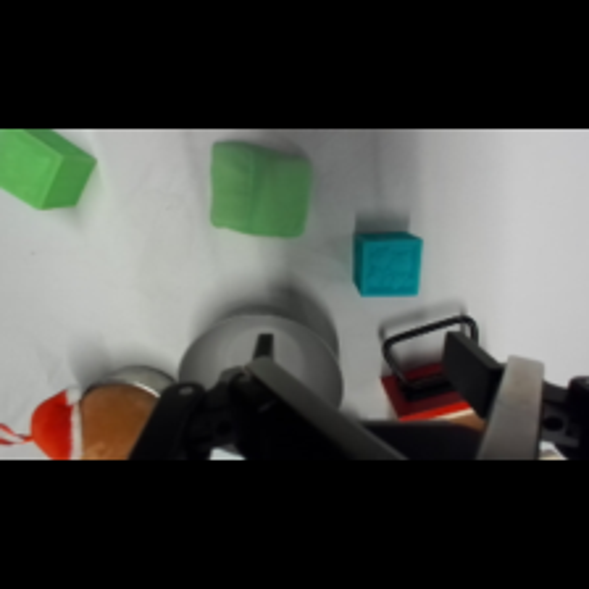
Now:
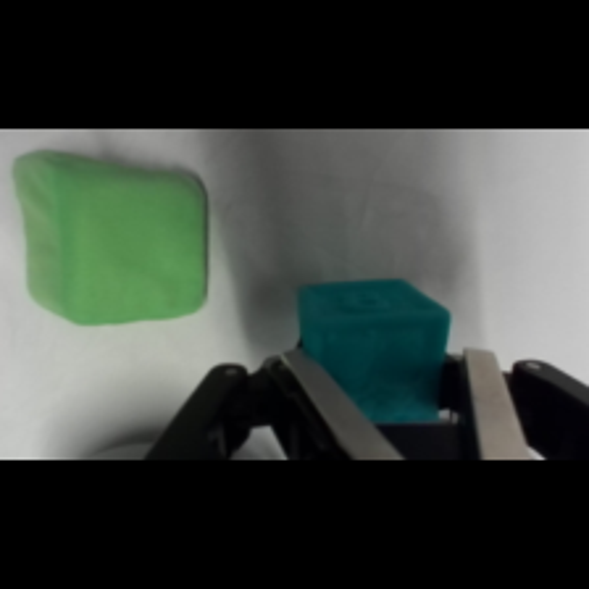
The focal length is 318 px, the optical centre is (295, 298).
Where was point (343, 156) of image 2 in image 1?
[389, 152]
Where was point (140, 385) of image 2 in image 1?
[259, 278]
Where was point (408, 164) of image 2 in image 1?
[424, 158]
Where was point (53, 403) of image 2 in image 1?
[207, 286]
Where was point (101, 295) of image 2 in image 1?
[264, 219]
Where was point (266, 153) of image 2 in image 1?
[347, 148]
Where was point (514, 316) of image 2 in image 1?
[475, 250]
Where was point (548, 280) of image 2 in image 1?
[496, 230]
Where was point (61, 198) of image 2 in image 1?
[255, 168]
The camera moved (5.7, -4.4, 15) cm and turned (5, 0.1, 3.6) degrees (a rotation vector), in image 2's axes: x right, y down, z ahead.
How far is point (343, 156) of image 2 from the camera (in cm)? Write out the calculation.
Match in image 1: (389, 152)
Lens distortion: small
Corrected for the turn = (389, 152) rotated by (-5, -0.1, -3.6) degrees = (377, 179)
Shift in x = 377 - 343 = 34 px
Pixels from centre = 377 - 295 = 82 px
Depth = (focal length · move right - pixels from centre · move ahead) / shift = (318 · 5.7 - 82 · 15) / 34 = (1812.6 - 1230) / 34 = 582.6 / 34 = 17.1 cm
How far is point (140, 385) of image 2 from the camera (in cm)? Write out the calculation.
Match in image 1: (259, 278)
Lens distortion: small
Corrected for the turn = (259, 278) rotated by (-5, -0.1, -3.6) degrees = (258, 308)
Shift in x = 258 - 140 = 118 px
Pixels from centre = 258 - 295 = -37 px
Depth = (focal length · move right - pixels from centre · move ahead) / shift = (318 · 5.7 - (-37) · 15) / 118 = (1812.6 - (-555)) / 118 = 2367.6 / 118 = 20.1 cm
